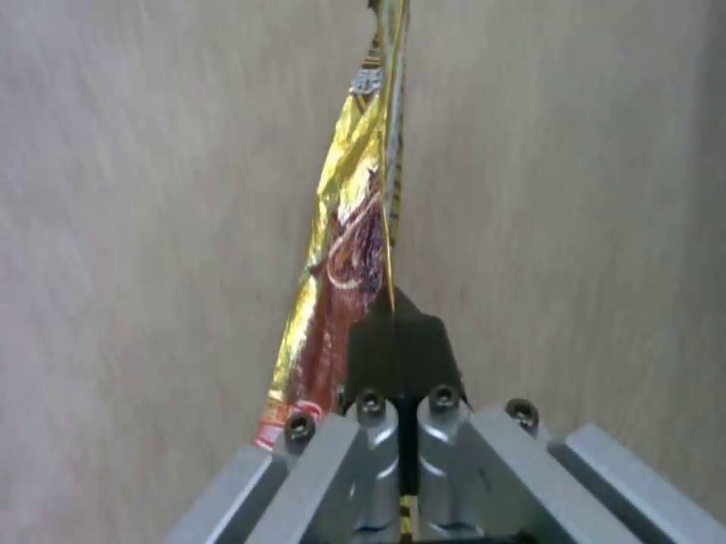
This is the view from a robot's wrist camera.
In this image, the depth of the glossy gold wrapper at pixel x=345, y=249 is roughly 155 mm.
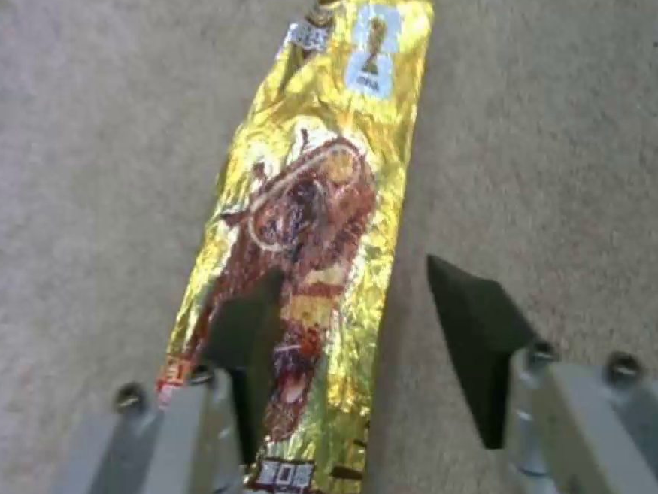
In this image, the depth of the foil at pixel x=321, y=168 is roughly 138 mm.
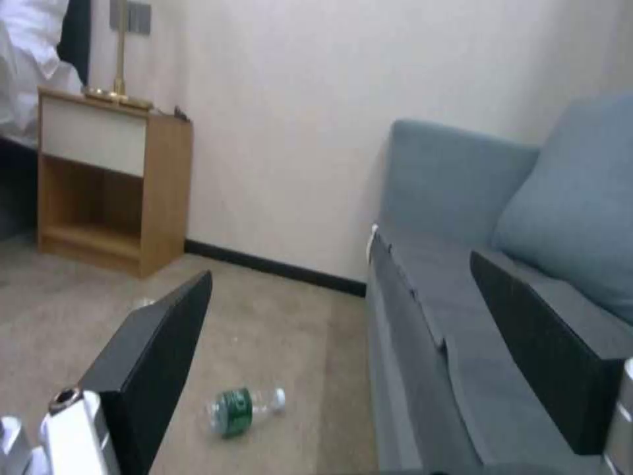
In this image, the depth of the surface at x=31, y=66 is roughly 1131 mm.
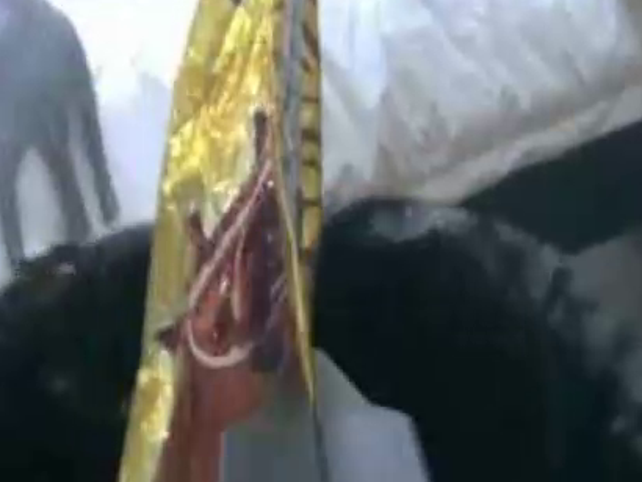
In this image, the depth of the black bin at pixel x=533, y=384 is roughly 223 mm.
